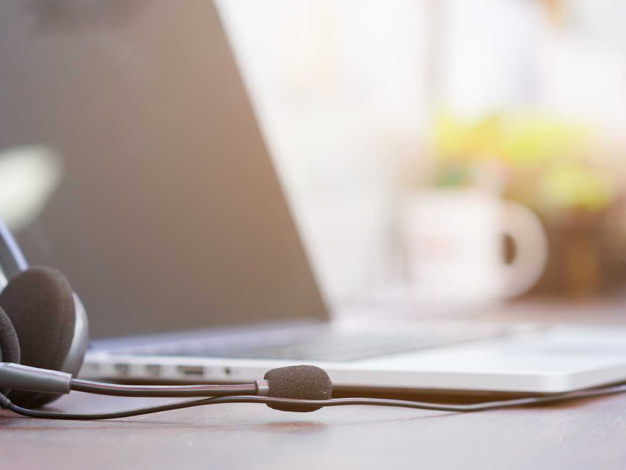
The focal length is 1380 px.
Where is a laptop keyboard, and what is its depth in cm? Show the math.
Pixel: (335, 347)
Endpoints: (147, 353), (509, 330)
Size in the image = sqrt((509 - 147)**2 + (353 - 330)**2) = 363 px
Actual size ~ 17.7 cm
Depth = focal length * actual size / size in the image = 1380 * 17.7 / 363 = 67.3 cm
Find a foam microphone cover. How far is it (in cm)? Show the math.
Pixel: (298, 385)
Endpoints: (269, 385), (333, 386)
Size in the image = sqrt((333 - 269)**2 + (386 - 385)**2) = 64 px
Actual size ~ 2.3 cm
Depth = focal length * actual size / size in the image = 1380 * 2.3 / 64 = 49.6 cm
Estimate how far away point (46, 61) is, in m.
0.724
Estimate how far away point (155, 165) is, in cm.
78.4
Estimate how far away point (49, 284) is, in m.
0.545
